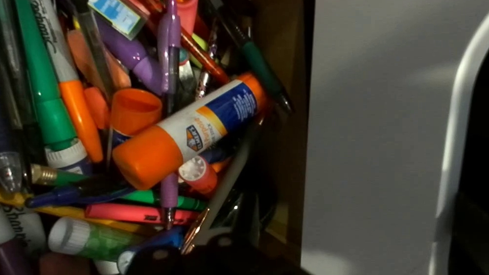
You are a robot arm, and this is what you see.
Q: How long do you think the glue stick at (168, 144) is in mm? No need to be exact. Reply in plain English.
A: Probably 98 millimeters.
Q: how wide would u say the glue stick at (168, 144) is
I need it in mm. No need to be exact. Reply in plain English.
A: About 25 millimeters across.
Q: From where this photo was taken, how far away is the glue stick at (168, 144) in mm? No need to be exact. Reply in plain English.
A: Its depth is about 192 millimeters.
